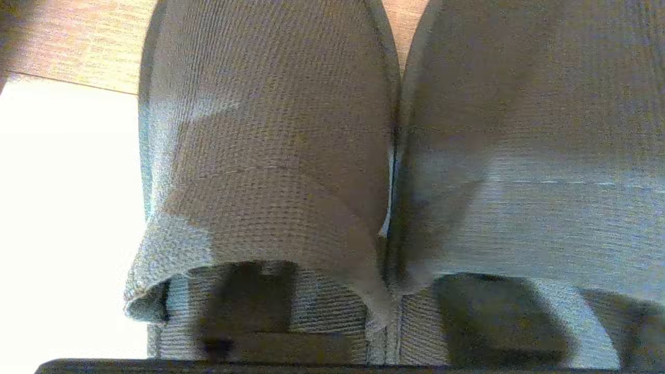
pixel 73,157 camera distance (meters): 0.16
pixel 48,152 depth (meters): 0.16
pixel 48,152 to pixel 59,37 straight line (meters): 0.06
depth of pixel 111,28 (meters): 0.16
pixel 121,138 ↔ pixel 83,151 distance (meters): 0.02
